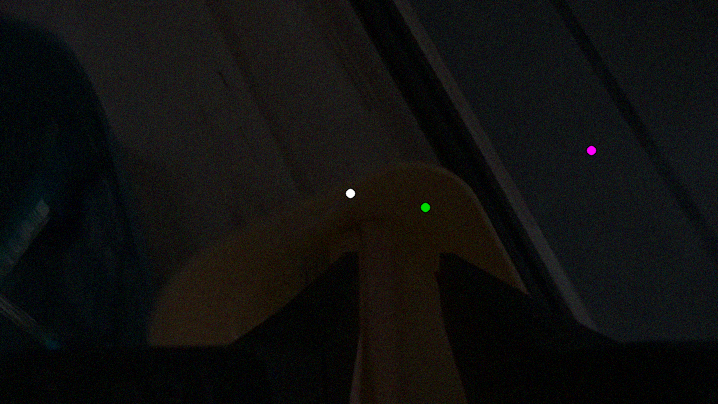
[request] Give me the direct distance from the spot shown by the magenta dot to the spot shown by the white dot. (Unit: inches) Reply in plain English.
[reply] As the crow flies, the spot shown by the magenta dot to the spot shown by the white dot is 57.7 inches.
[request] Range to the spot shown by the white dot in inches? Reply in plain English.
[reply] Relative to the camera, the spot shown by the white dot sits at a depth of 6.6 inches.
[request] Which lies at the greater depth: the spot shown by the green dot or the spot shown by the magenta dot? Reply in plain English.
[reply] Of the spot shown by the green dot and the spot shown by the magenta dot, the more distant from the viewpoint is the spot shown by the magenta dot.
